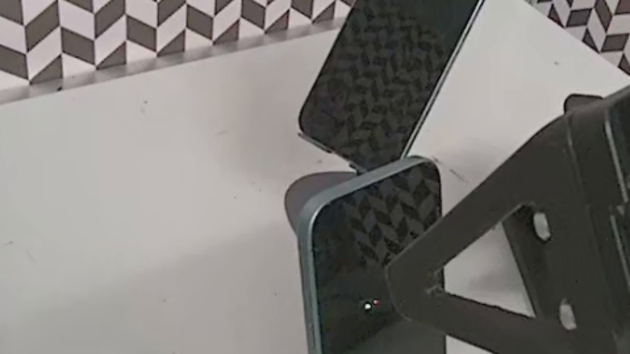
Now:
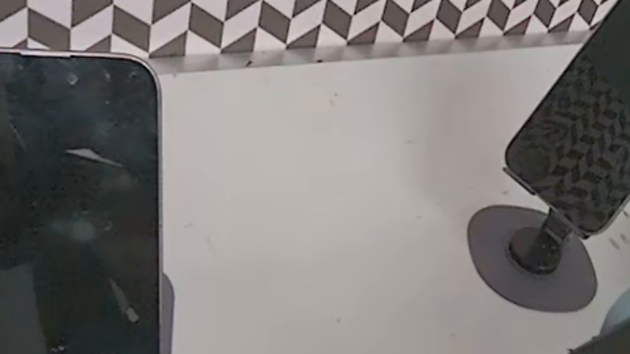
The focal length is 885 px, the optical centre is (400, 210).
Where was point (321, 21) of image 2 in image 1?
[126, 38]
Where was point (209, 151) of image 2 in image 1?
[27, 172]
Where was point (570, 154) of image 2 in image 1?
[351, 107]
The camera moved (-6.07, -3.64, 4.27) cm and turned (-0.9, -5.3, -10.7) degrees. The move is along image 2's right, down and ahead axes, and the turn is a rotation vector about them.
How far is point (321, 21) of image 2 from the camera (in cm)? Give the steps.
Match in image 1: (126, 38)
Lens distortion: small, but non-square pixels can throw off triangulation
Estimated depth ~ 64.0 cm
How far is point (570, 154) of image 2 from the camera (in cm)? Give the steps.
Match in image 1: (351, 107)
Lens distortion: small, but non-square pixels can throw off triangulation
Estimated depth ~ 48.7 cm
